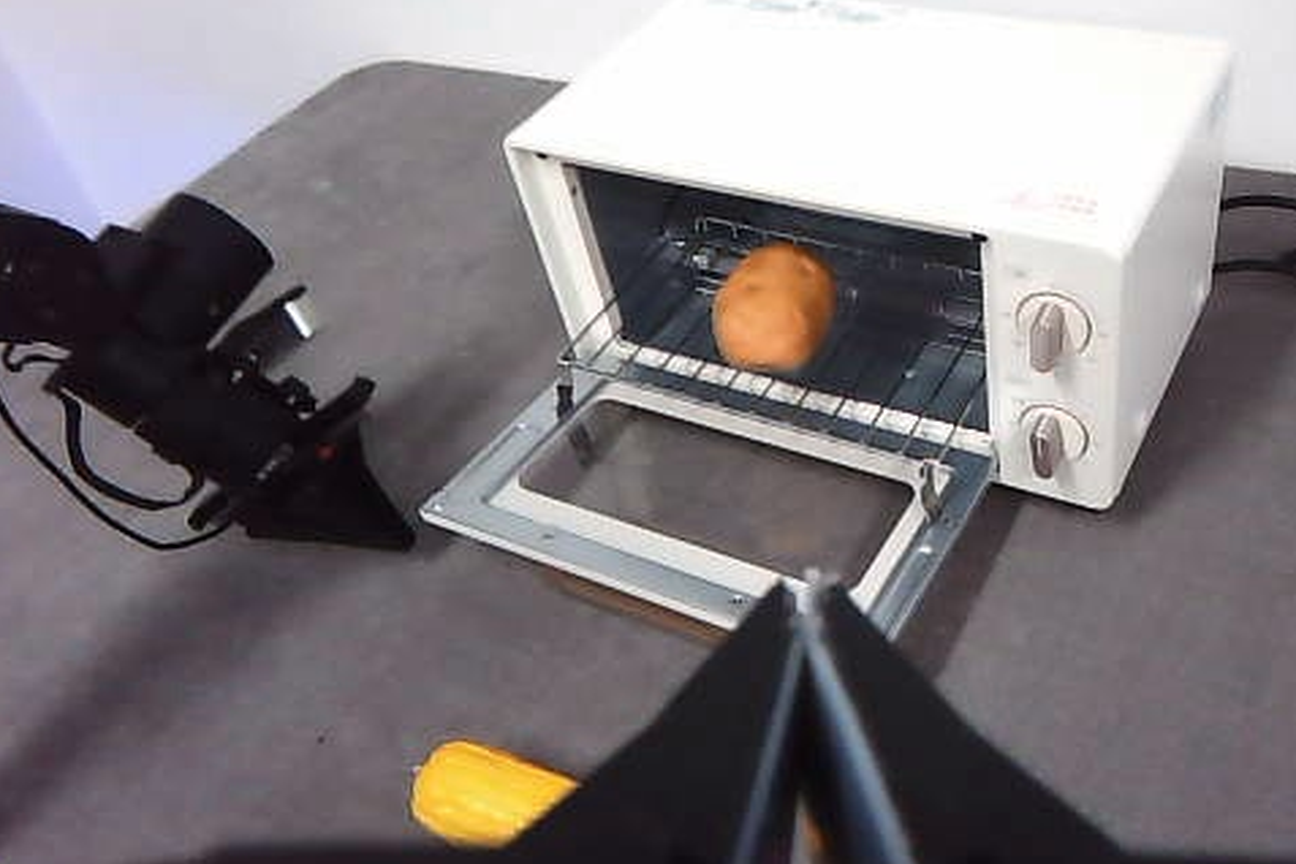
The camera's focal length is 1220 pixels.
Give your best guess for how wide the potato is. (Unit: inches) about 2.6 inches
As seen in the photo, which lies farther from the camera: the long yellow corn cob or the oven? the oven
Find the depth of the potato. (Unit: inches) about 26.9 inches
